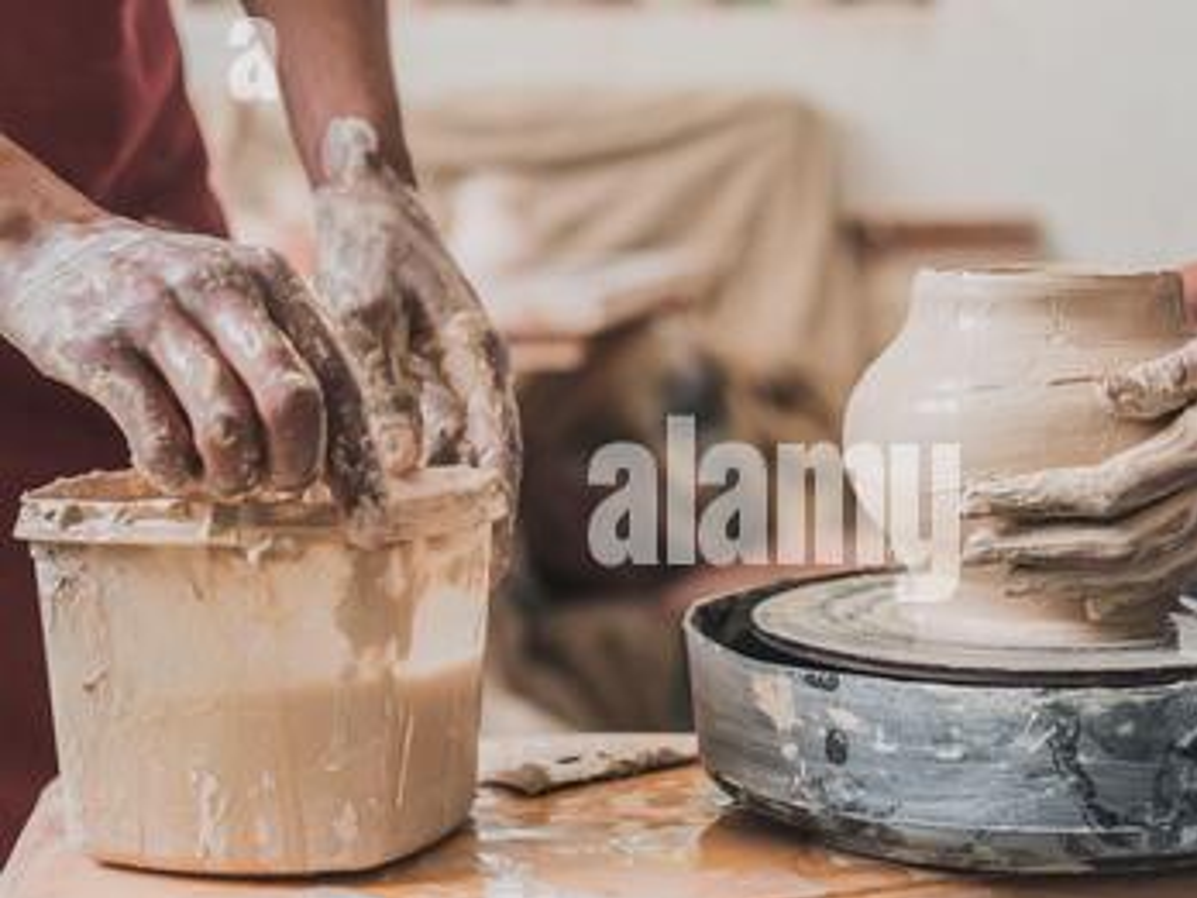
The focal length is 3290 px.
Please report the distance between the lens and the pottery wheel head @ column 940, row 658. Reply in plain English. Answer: It's roughly 1.35 m from the lens.
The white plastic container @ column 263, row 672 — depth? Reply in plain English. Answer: Its depth is about 1.30 m.
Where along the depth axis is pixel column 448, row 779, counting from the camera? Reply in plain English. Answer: 1.37 m.
